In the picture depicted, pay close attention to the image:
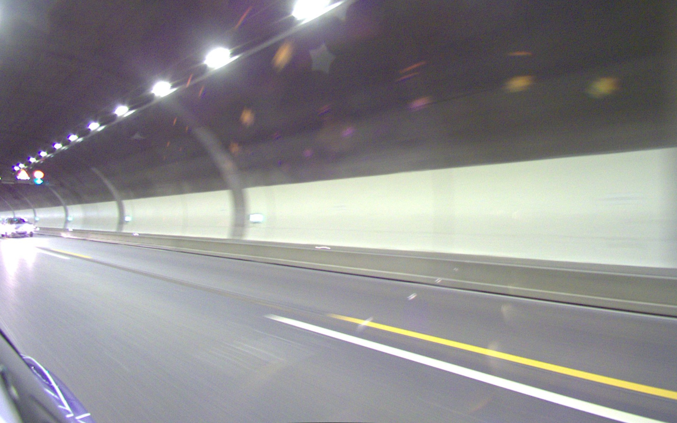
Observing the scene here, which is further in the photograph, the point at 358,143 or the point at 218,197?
the point at 218,197

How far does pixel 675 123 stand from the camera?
27.8ft

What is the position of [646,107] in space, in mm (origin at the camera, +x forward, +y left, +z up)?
(8664, -7709, 2459)

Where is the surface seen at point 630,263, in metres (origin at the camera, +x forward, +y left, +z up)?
(9.20, -7.79, -1.35)

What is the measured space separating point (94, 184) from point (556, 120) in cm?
3924

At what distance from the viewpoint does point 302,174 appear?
1707 cm

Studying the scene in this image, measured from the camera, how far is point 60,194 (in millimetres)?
44543

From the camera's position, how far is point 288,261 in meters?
10.1

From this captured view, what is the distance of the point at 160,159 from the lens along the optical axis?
2404cm

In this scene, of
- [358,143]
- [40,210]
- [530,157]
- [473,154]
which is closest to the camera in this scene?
[530,157]

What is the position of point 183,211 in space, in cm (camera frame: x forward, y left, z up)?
(2597, 1108, -6)

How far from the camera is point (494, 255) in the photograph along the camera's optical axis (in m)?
11.4

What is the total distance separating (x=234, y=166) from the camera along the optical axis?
19907 millimetres

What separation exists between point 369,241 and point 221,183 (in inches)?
443

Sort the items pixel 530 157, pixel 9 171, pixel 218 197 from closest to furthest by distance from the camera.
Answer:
pixel 530 157, pixel 218 197, pixel 9 171

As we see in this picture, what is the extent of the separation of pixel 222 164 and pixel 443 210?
1323 centimetres

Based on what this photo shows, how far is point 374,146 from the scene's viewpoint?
45.4 ft

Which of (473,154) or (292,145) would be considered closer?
(473,154)

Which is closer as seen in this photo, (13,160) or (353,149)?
(353,149)

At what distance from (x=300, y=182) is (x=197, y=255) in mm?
6085

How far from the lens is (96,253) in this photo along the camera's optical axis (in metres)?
15.2

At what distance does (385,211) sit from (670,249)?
8.50 meters

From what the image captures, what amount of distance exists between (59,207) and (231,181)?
4214 cm
